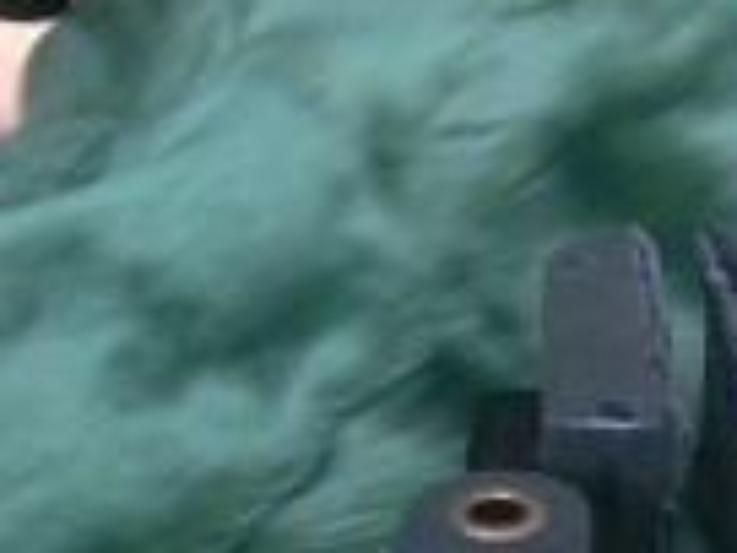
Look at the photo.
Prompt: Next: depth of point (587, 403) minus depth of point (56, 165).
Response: Looks like -3.8 inches.

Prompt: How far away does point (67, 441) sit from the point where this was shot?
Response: 5.3 inches.

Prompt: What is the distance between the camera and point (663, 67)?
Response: The camera is 5.6 inches from point (663, 67).

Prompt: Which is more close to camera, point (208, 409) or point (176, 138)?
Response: The nearer one is point (208, 409).

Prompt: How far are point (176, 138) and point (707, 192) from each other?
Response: About 2.6 inches apart.

